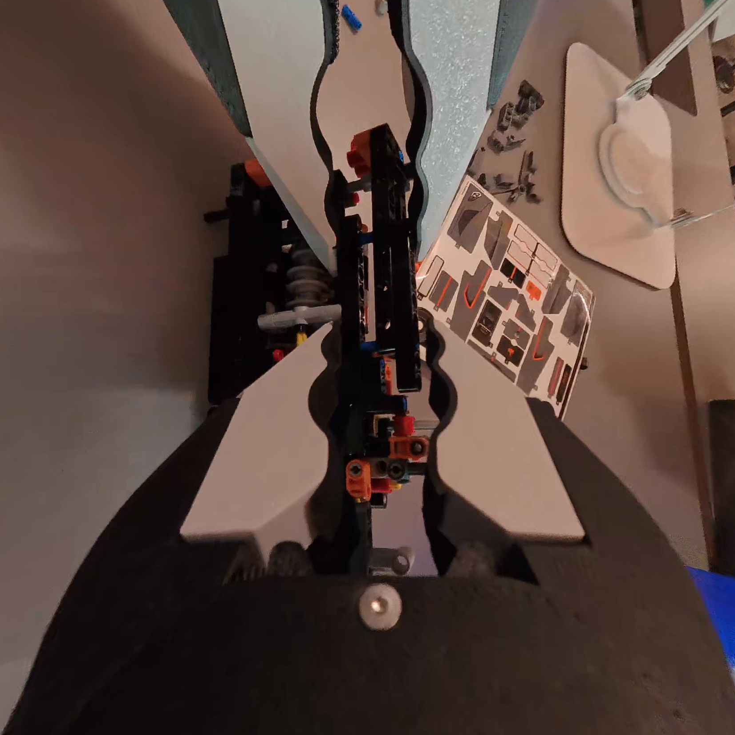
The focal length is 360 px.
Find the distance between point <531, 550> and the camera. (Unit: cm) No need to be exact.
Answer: around 6 cm
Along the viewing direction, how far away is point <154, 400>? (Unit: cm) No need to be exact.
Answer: around 18 cm
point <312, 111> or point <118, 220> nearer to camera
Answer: point <312, 111>
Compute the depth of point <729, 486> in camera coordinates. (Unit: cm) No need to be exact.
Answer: around 34 cm
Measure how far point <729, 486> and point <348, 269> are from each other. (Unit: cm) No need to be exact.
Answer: around 44 cm
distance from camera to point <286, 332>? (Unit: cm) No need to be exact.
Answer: around 16 cm
